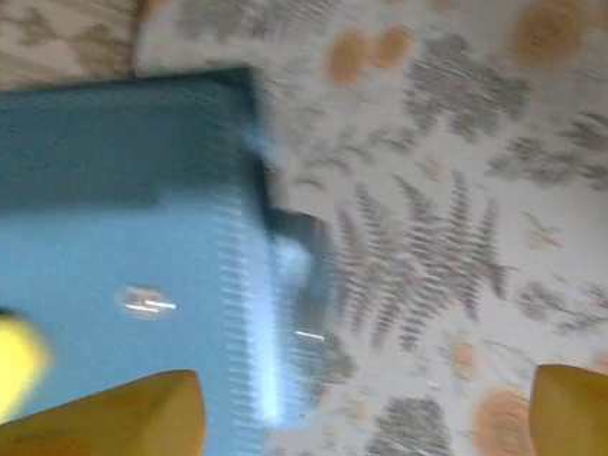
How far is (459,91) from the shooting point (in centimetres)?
29.8

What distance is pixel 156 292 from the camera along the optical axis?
0.139m

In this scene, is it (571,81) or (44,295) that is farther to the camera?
(571,81)

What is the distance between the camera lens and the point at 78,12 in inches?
26.73

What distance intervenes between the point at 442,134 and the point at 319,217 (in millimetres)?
105

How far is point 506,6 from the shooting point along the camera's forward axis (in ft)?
0.923

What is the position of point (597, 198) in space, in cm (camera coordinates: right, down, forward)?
(12.8, -1.3, 23.5)

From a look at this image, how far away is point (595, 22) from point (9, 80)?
61.0cm

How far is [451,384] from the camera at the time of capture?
0.921 ft

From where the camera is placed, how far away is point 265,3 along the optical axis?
18.16 inches

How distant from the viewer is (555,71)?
25.6 cm

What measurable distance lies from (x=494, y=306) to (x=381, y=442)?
101 millimetres

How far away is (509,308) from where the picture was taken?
10.27 inches

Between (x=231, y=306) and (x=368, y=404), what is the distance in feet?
0.676

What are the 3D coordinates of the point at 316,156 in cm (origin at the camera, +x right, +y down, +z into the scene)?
(0.9, -4.9, 38.2)

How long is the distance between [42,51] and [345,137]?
46.2 centimetres

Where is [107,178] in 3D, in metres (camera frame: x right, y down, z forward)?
(-0.044, -0.011, 0.132)

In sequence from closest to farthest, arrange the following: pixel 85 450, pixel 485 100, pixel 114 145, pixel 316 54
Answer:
1. pixel 85 450
2. pixel 114 145
3. pixel 485 100
4. pixel 316 54

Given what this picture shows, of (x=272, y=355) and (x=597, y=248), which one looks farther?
(x=597, y=248)

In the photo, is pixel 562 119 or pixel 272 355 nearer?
pixel 272 355

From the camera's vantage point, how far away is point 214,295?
5.40 inches

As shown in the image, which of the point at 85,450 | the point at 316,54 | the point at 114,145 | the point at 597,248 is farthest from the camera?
the point at 316,54
